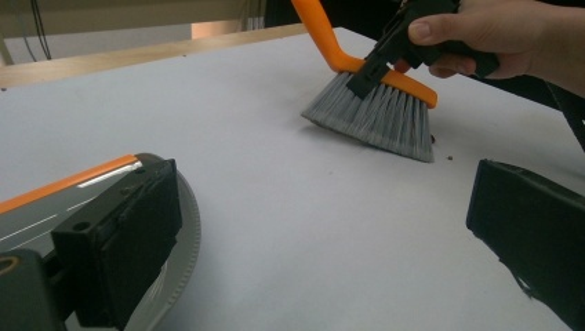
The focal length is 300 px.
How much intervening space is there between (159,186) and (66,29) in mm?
1538

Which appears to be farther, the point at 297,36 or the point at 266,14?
the point at 266,14

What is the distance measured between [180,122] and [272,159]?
10.0cm

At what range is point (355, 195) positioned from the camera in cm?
24.9

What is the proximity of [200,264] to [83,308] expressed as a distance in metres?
0.12

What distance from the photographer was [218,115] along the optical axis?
31.1cm

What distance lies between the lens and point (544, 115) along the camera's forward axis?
0.46m

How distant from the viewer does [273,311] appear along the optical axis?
0.543ft

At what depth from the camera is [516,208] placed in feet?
0.25

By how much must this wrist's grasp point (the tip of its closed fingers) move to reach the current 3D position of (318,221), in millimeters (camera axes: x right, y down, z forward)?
(9, 35, 108)

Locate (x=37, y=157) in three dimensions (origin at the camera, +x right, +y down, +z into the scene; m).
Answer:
(-0.190, -0.005, 0.222)

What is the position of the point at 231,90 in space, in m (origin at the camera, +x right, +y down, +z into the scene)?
(-0.072, -0.089, 0.357)

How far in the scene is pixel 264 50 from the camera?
485 mm

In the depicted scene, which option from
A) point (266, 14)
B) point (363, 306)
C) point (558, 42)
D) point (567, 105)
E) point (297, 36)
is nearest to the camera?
point (363, 306)

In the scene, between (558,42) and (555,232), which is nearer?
(555,232)

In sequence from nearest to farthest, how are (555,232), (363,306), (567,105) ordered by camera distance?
(555,232)
(363,306)
(567,105)

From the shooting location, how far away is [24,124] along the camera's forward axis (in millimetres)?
249

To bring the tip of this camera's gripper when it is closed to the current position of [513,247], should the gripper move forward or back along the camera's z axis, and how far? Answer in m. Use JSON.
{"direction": "back", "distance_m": 0.035}

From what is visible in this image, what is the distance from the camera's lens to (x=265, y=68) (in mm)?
426

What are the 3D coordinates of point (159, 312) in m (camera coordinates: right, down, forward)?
(-0.053, 0.059, 0.119)

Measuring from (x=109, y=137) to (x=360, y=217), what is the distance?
0.724 feet

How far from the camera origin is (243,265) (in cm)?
18.4

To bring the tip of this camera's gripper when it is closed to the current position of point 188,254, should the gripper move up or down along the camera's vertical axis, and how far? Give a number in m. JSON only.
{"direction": "down", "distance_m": 0.039}

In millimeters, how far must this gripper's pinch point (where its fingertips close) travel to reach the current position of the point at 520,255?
63

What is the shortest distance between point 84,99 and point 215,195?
18.5 cm

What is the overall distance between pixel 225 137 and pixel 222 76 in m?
0.14

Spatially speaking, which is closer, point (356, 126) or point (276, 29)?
point (356, 126)
